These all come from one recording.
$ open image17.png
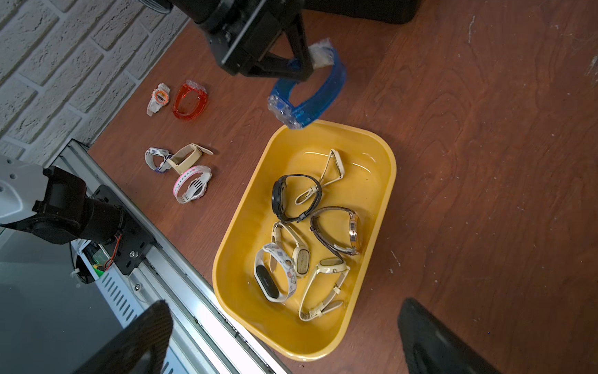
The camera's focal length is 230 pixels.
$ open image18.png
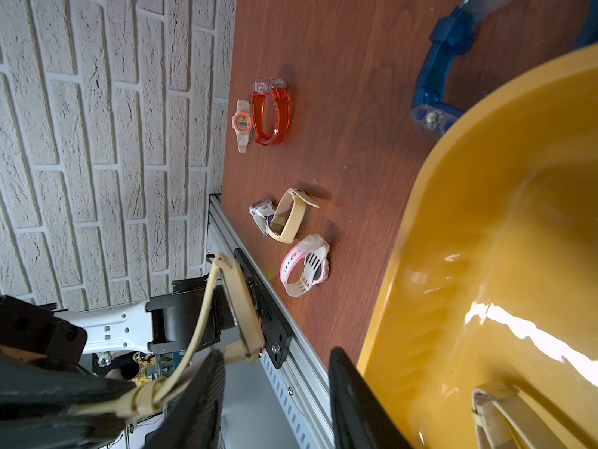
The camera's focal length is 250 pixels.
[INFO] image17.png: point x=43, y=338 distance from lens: 364 mm
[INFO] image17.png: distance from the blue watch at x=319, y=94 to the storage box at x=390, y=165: 114 mm
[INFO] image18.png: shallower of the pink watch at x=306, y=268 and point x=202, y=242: the pink watch at x=306, y=268
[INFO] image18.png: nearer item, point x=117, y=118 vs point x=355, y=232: point x=355, y=232
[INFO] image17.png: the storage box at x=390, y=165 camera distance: 268 mm
